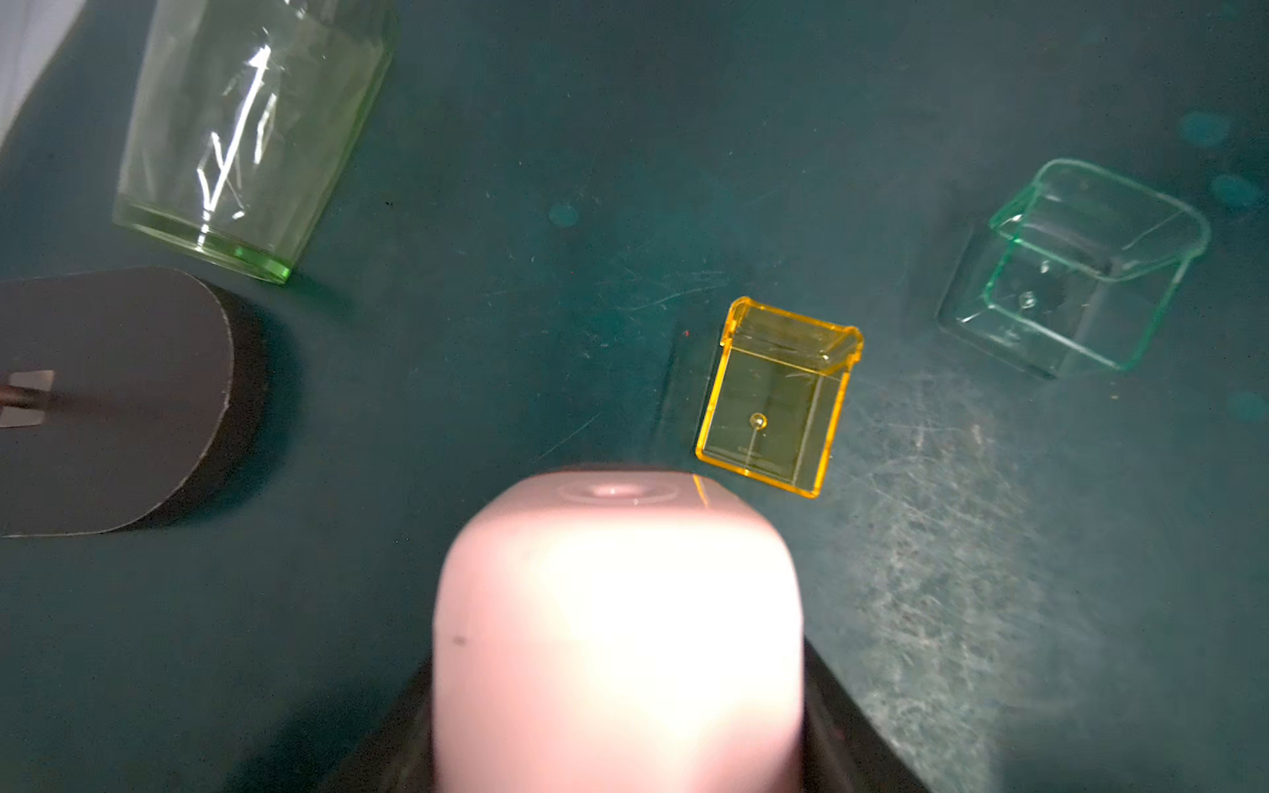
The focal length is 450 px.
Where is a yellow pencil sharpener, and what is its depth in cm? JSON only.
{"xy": [790, 356], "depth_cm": 19.1}
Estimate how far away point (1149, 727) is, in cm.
15.2
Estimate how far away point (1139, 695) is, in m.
0.154
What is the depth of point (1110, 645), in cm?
15.8
